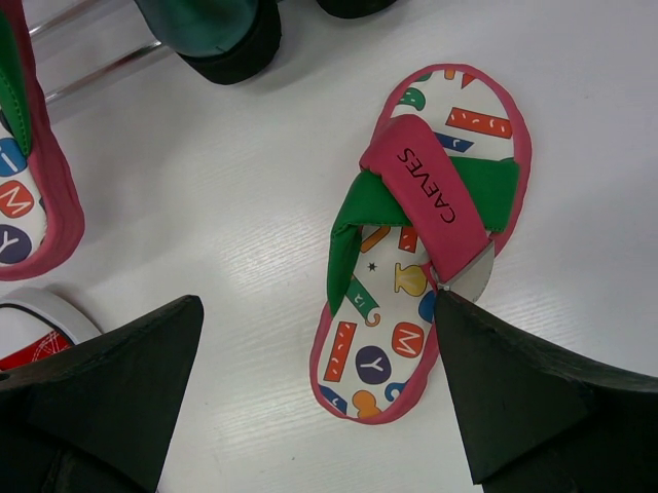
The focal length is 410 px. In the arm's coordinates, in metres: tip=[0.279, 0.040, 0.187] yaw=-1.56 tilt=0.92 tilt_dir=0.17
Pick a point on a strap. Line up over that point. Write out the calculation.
Strap: at (412, 163)
Where the gripper would land: (364, 283)
Error right in the picture ≈ 0.034 m
Error up in the picture ≈ 0.067 m
Picture right, in the arm's axes = (cos(yaw), sin(yaw)) = (cos(-1.56), sin(-1.56)) = (0.011, -1.000)
Picture up, in the arm's axes = (-sin(yaw), cos(yaw)) = (1.000, 0.011)
Move = error right × picture right + error up × picture up = 0.034 × (0.011, -1.000) + 0.067 × (1.000, 0.011) = (0.067, -0.033) m
Goal = tip + move = (0.279, 0.040) + (0.067, -0.033) = (0.346, 0.007) m
Distance to move = √(0.067² + (-0.033)²) = 0.075 m
Lined up already (within 0.02 m)? 0.075 ≥ 0.02, so no
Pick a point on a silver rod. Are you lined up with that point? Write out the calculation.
Silver rod: at (60, 92)
Where the gripper would land: (364, 283)
Error right in the picture ≈ -0.269 m
Error up in the picture ≈ 0.167 m
Picture right, in the arm's axes = (cos(yaw), sin(yaw)) = (cos(-1.56), sin(-1.56)) = (0.011, -1.000)
Picture up, in the arm's axes = (-sin(yaw), cos(yaw)) = (1.000, 0.011)
Move = error right × picture right + error up × picture up = -0.269 × (0.011, -1.000) + 0.167 × (1.000, 0.011) = (0.164, 0.271) m
Goal = tip + move = (0.279, 0.040) + (0.164, 0.271) = (0.443, 0.311) m
Distance to move = √(0.164² + 0.271²) = 0.317 m
Lined up (within 0.02 m)? 0.317 ≥ 0.02, so no
